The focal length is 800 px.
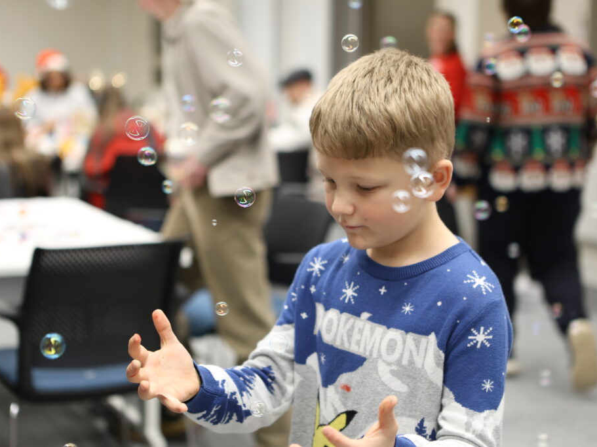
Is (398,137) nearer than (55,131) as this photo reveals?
Yes

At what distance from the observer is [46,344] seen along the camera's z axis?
6.92ft

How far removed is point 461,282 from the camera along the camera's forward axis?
41.4 inches

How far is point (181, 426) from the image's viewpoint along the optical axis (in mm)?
2939

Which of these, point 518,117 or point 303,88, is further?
point 303,88

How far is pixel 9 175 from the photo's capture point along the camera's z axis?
398 cm

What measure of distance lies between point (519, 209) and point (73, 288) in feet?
6.52

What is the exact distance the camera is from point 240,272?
2.49 meters

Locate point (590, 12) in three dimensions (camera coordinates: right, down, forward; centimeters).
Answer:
(187, -135, 516)

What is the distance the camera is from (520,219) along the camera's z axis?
3409 millimetres

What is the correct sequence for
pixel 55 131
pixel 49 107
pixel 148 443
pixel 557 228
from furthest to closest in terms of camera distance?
pixel 49 107
pixel 55 131
pixel 557 228
pixel 148 443

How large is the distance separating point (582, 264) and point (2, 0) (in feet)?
30.6

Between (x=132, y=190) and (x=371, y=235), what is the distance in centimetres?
362

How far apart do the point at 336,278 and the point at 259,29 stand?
907cm

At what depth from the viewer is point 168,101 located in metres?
3.03

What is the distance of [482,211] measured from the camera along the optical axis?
288 cm

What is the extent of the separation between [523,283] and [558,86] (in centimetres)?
239

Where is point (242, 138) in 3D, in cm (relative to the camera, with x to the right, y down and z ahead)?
(-18, -27, 258)

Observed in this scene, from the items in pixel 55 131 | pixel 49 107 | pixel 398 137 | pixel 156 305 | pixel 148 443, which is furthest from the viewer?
pixel 49 107

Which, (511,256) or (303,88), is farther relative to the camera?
(303,88)

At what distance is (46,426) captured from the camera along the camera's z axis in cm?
303

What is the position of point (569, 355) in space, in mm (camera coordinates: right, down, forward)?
(1293, 629, 3854)

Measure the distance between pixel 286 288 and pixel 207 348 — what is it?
47cm
